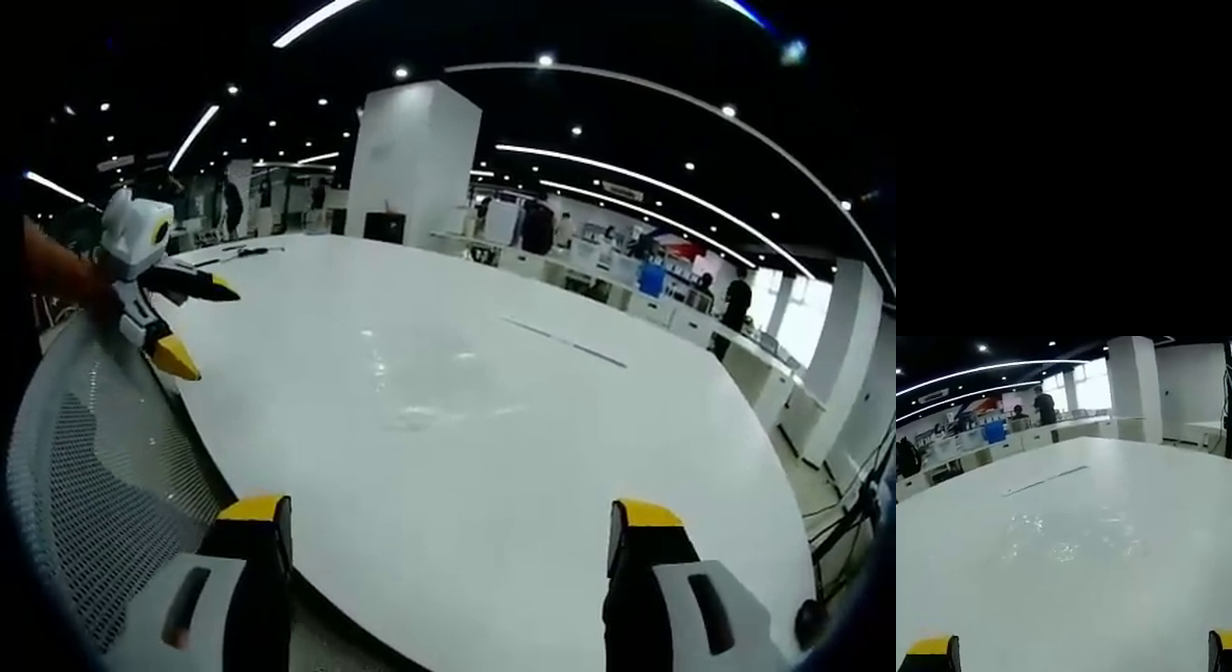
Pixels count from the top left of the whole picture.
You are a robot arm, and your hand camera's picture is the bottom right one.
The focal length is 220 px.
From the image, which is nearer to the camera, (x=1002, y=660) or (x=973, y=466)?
(x=1002, y=660)

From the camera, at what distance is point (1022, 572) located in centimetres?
29.7

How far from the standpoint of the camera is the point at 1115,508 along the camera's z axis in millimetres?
421

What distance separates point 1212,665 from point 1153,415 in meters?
5.110

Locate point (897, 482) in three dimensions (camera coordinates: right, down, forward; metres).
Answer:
(-1.803, -0.301, 1.865)

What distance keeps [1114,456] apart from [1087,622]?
2.303ft

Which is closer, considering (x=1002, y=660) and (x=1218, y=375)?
(x=1002, y=660)

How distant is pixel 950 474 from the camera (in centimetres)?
428.8

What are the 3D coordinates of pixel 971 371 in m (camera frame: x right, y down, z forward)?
(-2.478, -3.553, 4.646)

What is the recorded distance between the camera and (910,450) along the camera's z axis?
2.007 meters

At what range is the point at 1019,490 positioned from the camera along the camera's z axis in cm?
62.8

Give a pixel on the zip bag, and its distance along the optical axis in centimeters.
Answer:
[1069,537], 35.7 centimeters

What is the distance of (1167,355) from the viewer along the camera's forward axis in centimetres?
412.7

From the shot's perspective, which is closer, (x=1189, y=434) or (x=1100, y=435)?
(x=1100, y=435)

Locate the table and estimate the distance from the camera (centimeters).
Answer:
(1088,596), 23.6 centimeters

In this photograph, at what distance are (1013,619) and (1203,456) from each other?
0.835 metres

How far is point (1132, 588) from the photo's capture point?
23.3 centimetres

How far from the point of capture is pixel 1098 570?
274 mm

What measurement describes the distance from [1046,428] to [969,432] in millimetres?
1041
